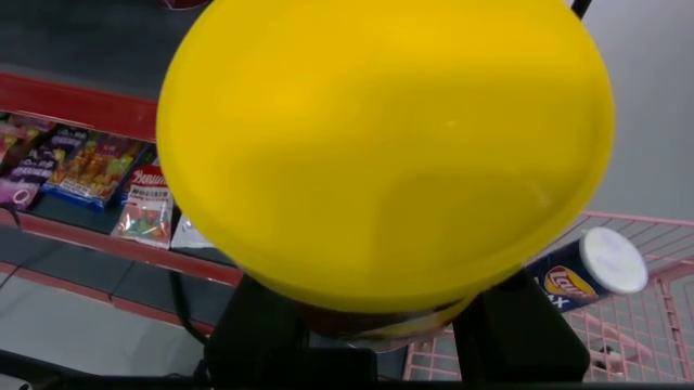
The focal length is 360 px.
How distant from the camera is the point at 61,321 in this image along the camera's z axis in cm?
111.3

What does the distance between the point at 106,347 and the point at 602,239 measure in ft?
4.180

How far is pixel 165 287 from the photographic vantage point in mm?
1065

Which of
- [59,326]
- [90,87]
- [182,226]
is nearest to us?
[90,87]

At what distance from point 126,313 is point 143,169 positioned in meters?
0.607

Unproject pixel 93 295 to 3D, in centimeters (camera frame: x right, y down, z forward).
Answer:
(-76.2, 29.7, 108.2)

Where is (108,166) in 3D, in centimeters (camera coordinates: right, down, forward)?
(-51.3, -6.9, 77.4)

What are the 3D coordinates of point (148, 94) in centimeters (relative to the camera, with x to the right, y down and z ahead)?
(-17.7, -9.3, 31.9)

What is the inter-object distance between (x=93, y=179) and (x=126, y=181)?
0.210 ft

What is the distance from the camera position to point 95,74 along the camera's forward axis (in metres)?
0.337

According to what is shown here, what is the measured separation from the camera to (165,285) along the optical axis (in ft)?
3.501

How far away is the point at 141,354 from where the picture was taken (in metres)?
1.054

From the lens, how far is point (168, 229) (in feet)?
2.311

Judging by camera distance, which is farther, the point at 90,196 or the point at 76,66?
the point at 90,196

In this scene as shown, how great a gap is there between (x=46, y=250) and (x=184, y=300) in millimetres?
508

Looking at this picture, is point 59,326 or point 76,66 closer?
point 76,66

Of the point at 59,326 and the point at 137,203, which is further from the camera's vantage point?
the point at 59,326

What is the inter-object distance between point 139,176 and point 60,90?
0.449m

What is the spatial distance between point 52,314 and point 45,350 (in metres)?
0.104

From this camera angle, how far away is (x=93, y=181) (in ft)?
2.472

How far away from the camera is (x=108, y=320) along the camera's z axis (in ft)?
3.626

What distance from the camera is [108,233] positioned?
0.714 m

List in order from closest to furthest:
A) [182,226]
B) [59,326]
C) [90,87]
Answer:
1. [90,87]
2. [182,226]
3. [59,326]
